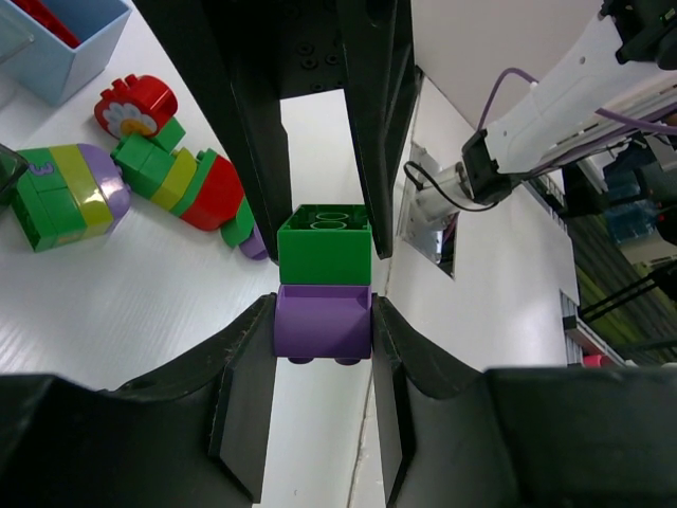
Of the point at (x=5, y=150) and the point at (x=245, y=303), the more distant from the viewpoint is the point at (x=245, y=303).
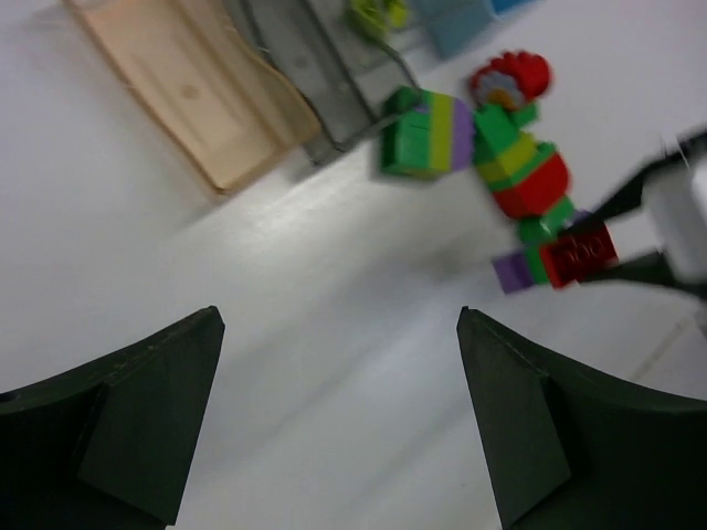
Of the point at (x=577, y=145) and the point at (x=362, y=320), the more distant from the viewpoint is the point at (x=577, y=145).
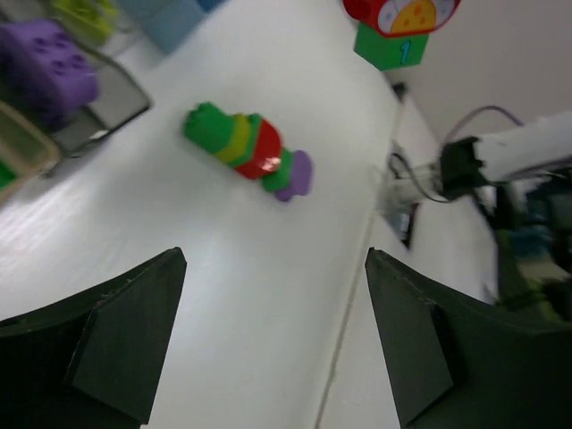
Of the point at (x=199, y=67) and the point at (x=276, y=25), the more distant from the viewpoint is the point at (x=276, y=25).
